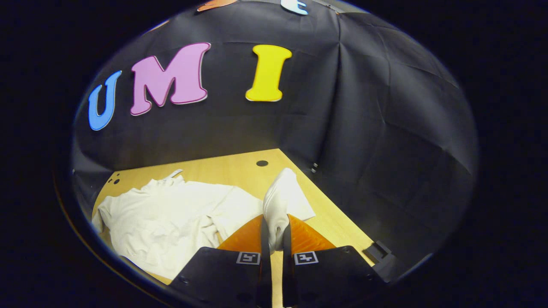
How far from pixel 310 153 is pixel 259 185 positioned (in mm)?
415

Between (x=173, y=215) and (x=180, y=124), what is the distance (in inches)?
16.07

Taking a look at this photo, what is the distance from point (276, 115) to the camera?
2.035ft

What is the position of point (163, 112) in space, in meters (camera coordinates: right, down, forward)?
(-0.447, -0.207, 0.393)

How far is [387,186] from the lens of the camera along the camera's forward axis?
43.8 centimetres

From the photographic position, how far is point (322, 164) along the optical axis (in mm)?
736

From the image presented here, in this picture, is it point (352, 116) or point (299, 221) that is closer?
point (299, 221)

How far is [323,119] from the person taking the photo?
68.5 cm

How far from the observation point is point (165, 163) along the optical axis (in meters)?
0.554

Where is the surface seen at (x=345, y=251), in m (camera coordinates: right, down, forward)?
(0.044, 0.066, 0.056)

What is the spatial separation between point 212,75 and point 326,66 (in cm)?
52.9

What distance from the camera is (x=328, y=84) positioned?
0.576 meters

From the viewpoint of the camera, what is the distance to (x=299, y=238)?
0.291ft

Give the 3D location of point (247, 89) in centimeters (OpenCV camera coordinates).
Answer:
(-11.0, -30.9, 48.6)

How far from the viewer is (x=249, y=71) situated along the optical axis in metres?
0.436

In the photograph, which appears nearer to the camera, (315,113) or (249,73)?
(249,73)

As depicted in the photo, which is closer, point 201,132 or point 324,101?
point 201,132

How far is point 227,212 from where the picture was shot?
315 mm

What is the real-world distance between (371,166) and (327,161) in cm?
24.5

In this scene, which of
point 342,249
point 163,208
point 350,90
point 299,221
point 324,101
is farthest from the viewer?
point 324,101

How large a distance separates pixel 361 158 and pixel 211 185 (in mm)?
633

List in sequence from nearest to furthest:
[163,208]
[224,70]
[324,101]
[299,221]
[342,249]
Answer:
[342,249], [299,221], [163,208], [224,70], [324,101]

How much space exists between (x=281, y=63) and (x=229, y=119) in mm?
355
